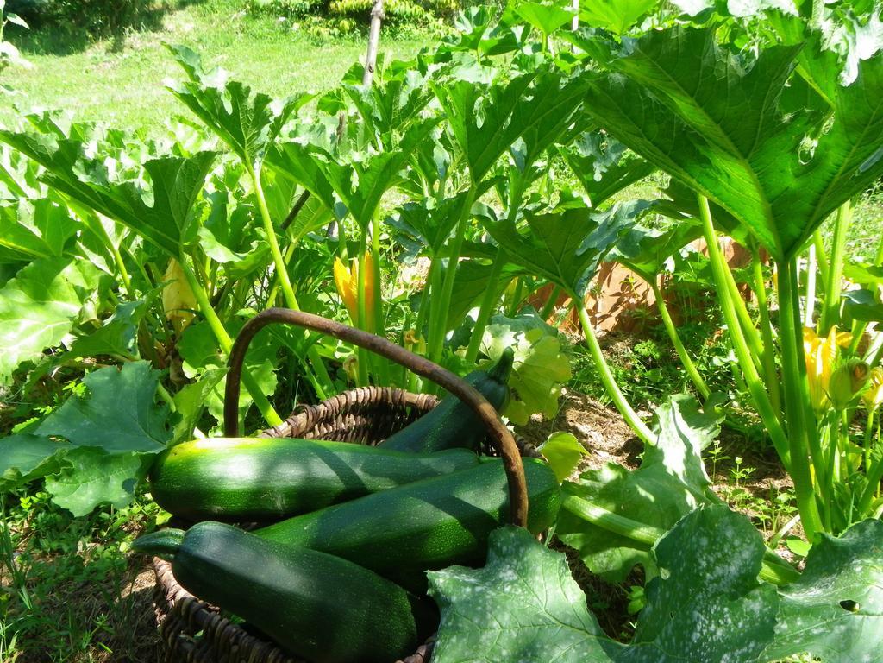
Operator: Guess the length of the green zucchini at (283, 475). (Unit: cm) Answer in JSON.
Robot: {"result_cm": 29.7}
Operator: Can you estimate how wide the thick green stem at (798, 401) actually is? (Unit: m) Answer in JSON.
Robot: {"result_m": 0.022}
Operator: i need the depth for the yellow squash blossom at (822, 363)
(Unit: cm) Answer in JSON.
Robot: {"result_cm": 118.9}
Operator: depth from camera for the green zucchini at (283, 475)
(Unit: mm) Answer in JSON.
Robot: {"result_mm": 1063}
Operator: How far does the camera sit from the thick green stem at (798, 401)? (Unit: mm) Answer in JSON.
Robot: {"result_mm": 1073}
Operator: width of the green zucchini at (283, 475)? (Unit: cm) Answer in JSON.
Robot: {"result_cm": 7.0}
